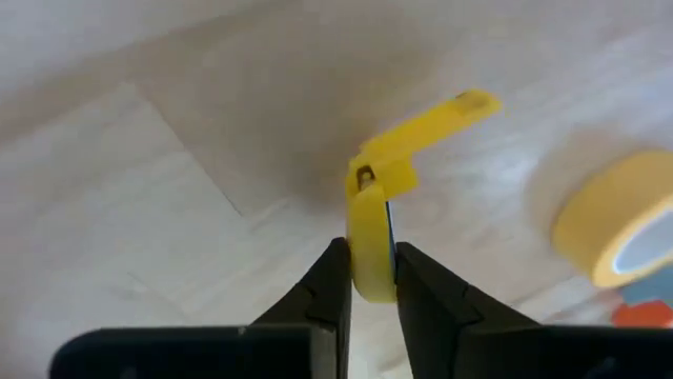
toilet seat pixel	not in this picture
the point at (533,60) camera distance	9.8 centimetres
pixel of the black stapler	not in view
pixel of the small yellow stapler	(370,225)
